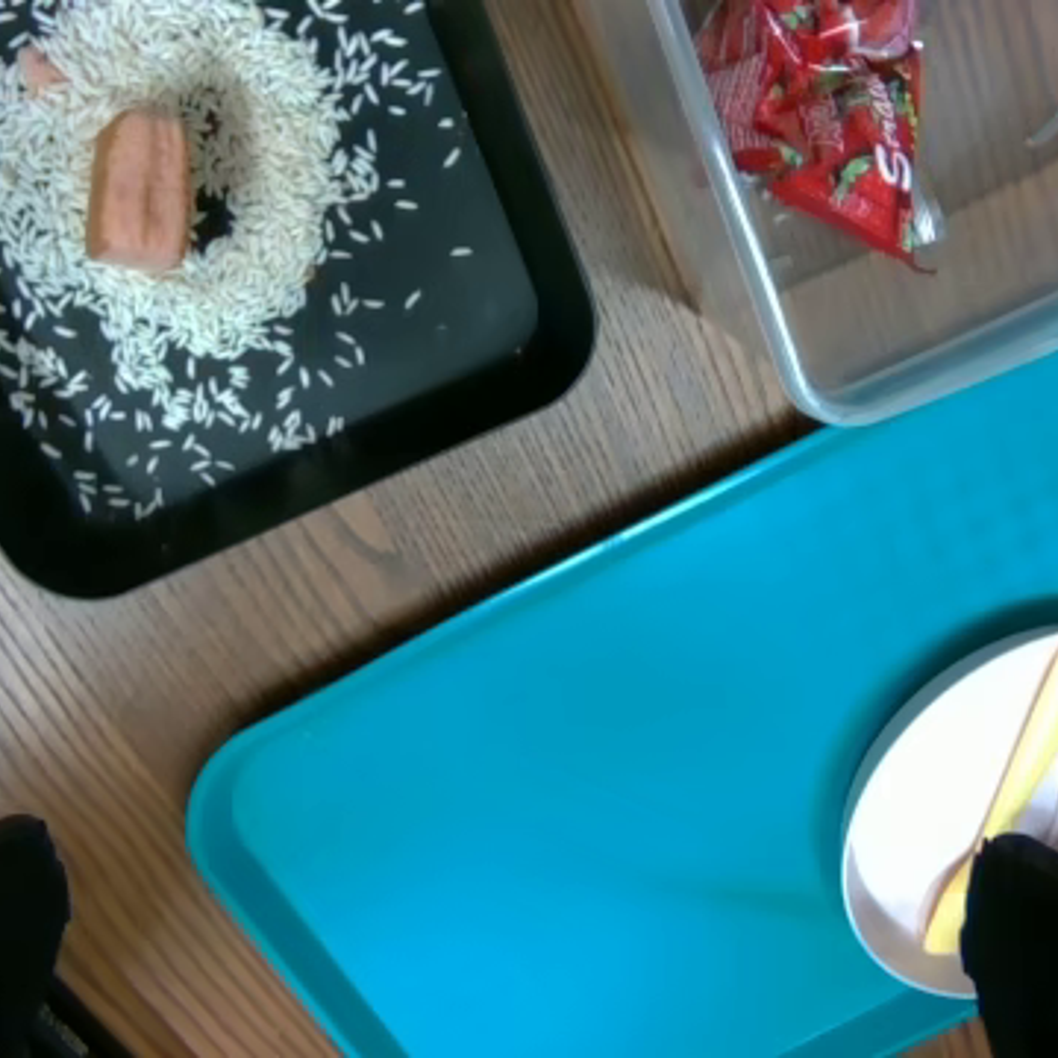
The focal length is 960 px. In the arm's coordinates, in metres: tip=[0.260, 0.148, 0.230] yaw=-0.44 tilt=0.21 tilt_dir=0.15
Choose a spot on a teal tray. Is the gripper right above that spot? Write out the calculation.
Teal tray: pixel (518, 836)
Going straight down, the gripper lands at: (393, 397)
Error right in the picture: about 0.045 m
Error up in the picture: about -0.179 m
Picture right, in the arm's axes = (cos(yaw), sin(yaw)) = (cos(-0.44), sin(-0.44)) = (0.905, -0.426)
Picture up, in the arm's axes = (-sin(yaw), cos(yaw)) = (0.426, 0.905)
Move = error right * picture right + error up * picture up = 0.045 * (0.905, -0.426) + (-0.179) * (0.426, 0.905) = (-0.036, -0.181) m
Target = tip + move = (0.260, 0.148) + (-0.036, -0.181) = (0.224, -0.033) m
Distance to move = sqrt((-0.036)^2 + (-0.181)^2) = 0.185 m
Lined up (within 0.02 m)? 0.185 >= 0.02, so no
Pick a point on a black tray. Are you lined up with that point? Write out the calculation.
Black tray: pixel (445, 386)
Going straight down, the gripper lands at: (393, 397)
Error right in the picture: about 0.017 m
Error up in the picture: about 0.004 m
Picture right, in the arm's axes = (cos(yaw), sin(yaw)) = (cos(-0.44), sin(-0.44)) = (0.905, -0.426)
Picture up, in the arm's axes = (-sin(yaw), cos(yaw)) = (0.426, 0.905)
Move = error right * picture right + error up * picture up = 0.017 * (0.905, -0.426) + 0.004 * (0.426, 0.905) = (0.017, -0.004) m
Target = tip + move = (0.260, 0.148) + (0.017, -0.004) = (0.277, 0.144) m
Distance to move = sqrt(0.017^2 + (-0.004)^2) = 0.017 m
Lined up (within 0.02 m)? 0.017 < 0.02, so yes
